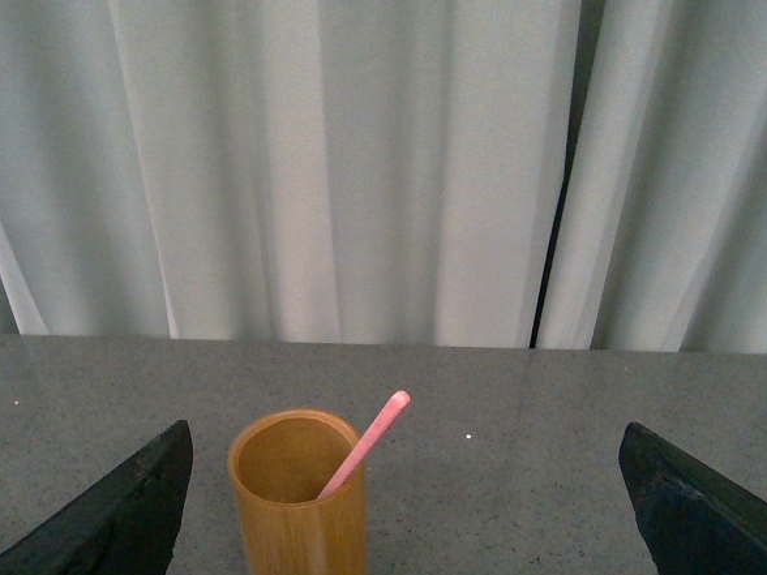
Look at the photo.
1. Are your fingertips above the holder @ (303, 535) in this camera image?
Yes.
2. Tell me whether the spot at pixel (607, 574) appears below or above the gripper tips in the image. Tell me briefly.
The spot at pixel (607, 574) appears below the gripper tips in the image.
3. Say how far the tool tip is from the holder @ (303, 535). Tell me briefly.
Looks like 21.3 centimeters.
